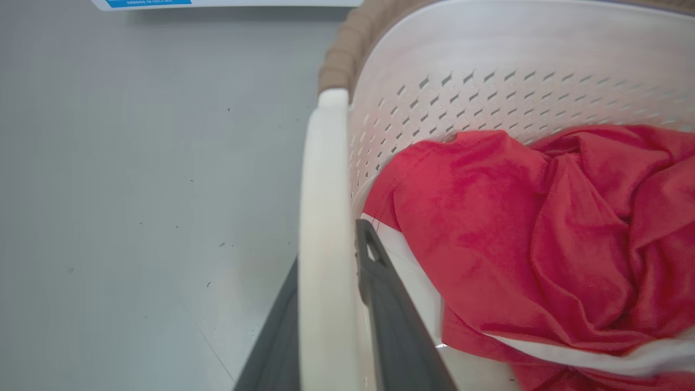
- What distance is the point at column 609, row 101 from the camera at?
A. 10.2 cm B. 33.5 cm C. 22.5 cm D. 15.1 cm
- D. 15.1 cm
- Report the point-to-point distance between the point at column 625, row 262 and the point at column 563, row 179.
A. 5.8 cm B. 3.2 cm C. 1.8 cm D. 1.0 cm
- A. 5.8 cm
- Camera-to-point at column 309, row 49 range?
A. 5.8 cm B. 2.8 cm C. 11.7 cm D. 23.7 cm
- D. 23.7 cm
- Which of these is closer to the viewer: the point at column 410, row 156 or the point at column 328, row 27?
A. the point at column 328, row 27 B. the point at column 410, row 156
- B. the point at column 410, row 156
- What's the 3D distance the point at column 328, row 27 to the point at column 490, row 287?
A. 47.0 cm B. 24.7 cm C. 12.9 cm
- B. 24.7 cm
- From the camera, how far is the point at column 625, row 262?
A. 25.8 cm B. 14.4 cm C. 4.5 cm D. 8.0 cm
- B. 14.4 cm
